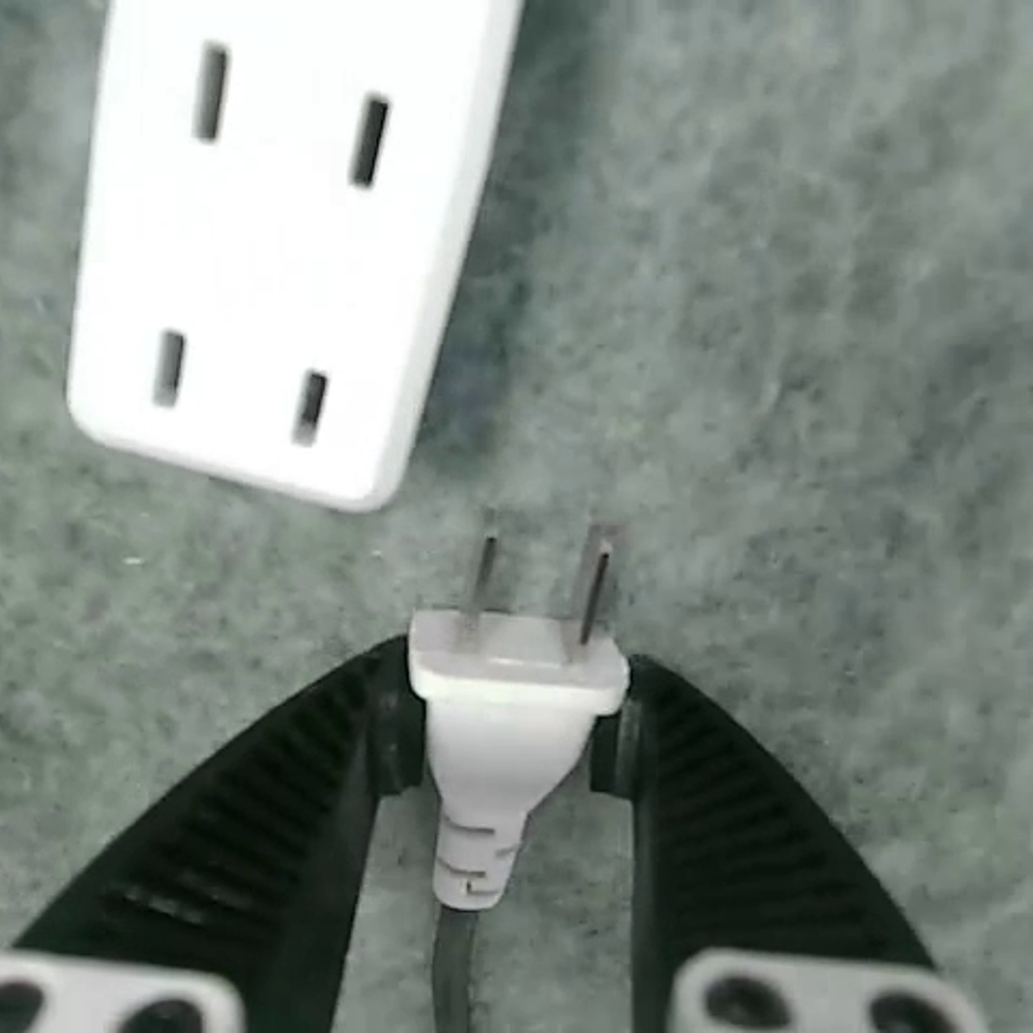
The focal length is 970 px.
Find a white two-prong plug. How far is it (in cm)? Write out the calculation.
Position in the image: (515, 689)
Opposite edges: (427, 724), (615, 709)
Size in the image = √((615 - 427)² + (724 - 709)²) = 189 px
Real size ≈ 2.1 cm
Depth = focal length × real size / size in the image = 970 × 2.1 / 189 = 10.8 cm
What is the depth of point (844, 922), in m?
0.08
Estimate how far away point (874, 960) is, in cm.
7.7
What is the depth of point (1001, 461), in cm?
10.2
